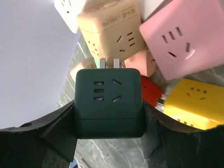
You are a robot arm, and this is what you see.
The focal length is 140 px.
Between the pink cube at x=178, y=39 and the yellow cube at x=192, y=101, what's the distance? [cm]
6.7 cm
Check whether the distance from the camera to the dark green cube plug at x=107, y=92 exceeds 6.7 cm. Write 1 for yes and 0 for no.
1
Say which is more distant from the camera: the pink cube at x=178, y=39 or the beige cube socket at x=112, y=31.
the beige cube socket
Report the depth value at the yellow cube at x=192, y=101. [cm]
13.8 cm
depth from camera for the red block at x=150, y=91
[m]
0.200 m
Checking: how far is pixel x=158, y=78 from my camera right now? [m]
0.204 m
